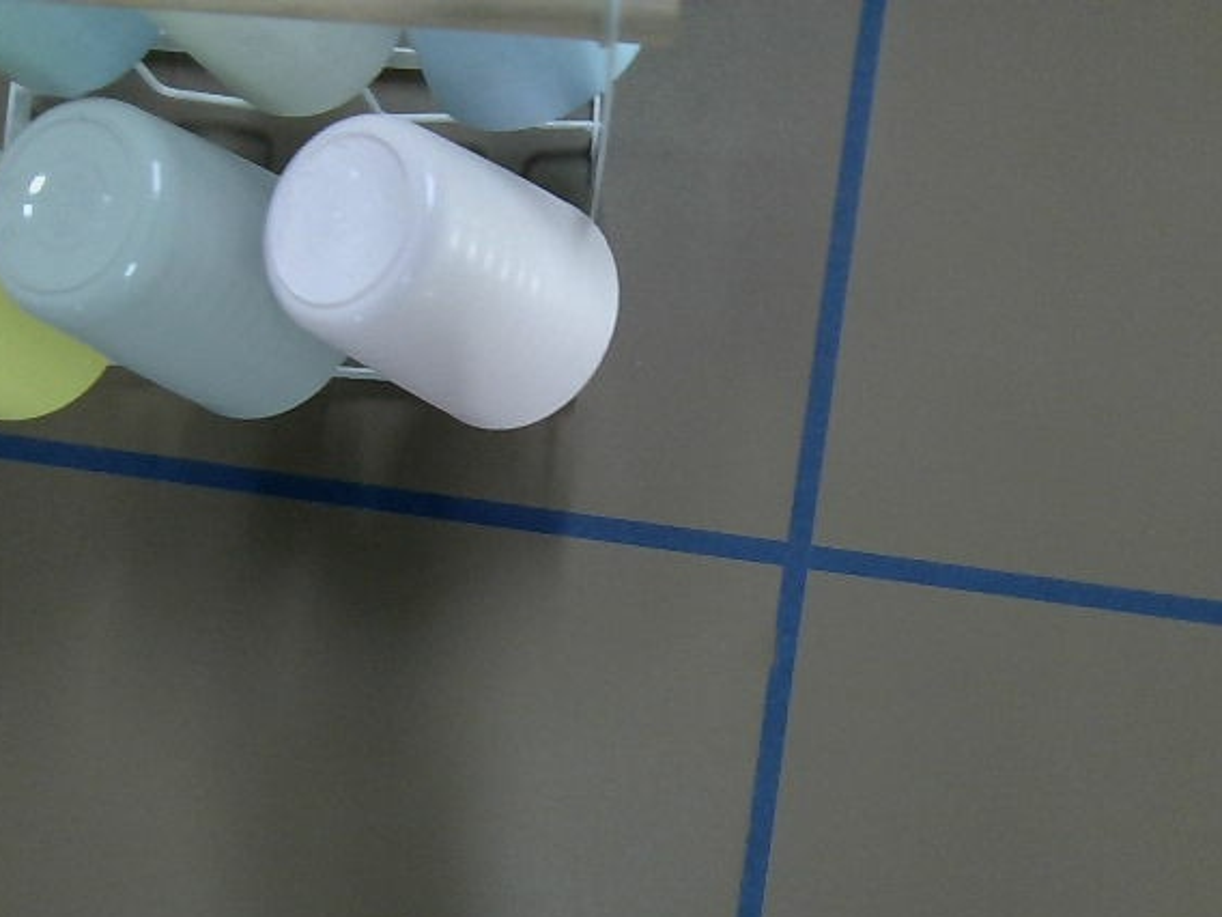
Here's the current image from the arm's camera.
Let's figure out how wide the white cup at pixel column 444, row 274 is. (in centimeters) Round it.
It measures about 6 centimeters.

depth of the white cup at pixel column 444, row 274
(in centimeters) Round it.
Looks like 24 centimeters.

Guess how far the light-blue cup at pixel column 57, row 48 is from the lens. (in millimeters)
The light-blue cup at pixel column 57, row 48 sits about 254 millimeters away.

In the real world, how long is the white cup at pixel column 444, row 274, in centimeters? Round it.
Roughly 10 centimeters at its longest.

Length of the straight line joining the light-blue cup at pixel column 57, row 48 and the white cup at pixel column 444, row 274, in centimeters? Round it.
Close to 12 centimeters.

